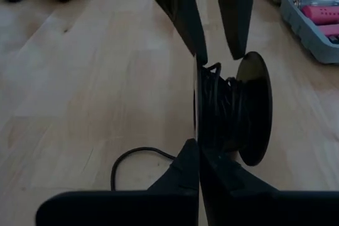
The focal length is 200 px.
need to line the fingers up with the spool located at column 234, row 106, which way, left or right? right
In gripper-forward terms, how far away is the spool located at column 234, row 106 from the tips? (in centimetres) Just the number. 1.2
